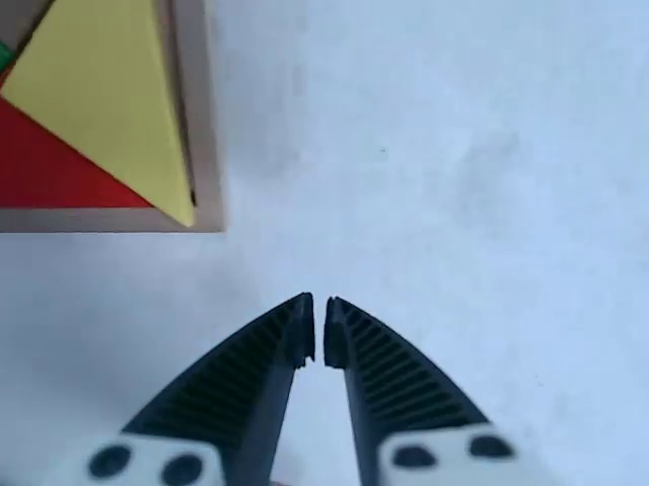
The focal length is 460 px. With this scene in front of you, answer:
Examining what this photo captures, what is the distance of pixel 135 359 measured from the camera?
0.674 ft

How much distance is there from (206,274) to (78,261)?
51 millimetres

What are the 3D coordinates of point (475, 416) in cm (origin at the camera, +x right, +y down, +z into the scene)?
(2.8, 3.3, 8.4)

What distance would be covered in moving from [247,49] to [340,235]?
0.07 m

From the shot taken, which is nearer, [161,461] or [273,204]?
[161,461]

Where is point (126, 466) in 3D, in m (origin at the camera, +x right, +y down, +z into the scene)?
(-0.031, 0.037, 0.074)

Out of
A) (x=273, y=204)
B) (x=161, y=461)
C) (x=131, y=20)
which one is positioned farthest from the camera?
(x=273, y=204)

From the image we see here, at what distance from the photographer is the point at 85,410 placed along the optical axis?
220mm

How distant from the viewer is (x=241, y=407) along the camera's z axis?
0.293ft

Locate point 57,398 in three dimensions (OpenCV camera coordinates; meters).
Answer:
(-0.123, 0.076, 0.217)

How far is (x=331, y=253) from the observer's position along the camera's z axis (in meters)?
0.18

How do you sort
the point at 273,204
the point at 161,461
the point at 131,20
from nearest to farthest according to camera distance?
the point at 161,461, the point at 131,20, the point at 273,204

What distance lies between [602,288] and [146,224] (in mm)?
177

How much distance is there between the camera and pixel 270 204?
0.17 m

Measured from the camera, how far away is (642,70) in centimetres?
14.5

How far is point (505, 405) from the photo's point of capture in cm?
20.8

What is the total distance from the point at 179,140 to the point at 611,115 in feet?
0.47

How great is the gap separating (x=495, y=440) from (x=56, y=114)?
0.16 m

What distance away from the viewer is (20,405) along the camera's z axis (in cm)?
22.0

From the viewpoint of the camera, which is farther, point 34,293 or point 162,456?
point 34,293

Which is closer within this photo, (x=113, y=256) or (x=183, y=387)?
(x=183, y=387)

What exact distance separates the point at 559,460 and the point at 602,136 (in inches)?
6.28

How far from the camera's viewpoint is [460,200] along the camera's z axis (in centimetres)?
16.6
